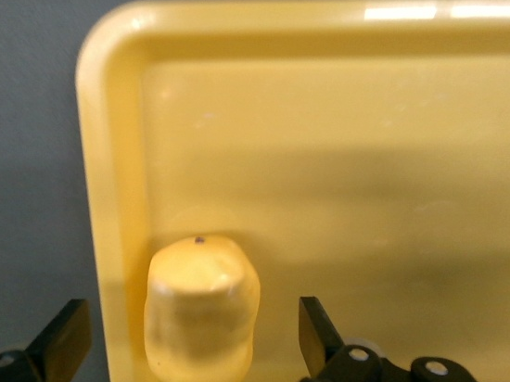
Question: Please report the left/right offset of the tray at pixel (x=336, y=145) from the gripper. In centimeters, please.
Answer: 7.8 to the right

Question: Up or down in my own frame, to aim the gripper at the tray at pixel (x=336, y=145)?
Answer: up

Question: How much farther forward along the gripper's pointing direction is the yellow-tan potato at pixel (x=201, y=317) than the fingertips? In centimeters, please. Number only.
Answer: 1.4

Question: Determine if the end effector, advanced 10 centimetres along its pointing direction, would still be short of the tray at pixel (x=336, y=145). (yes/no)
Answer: No.

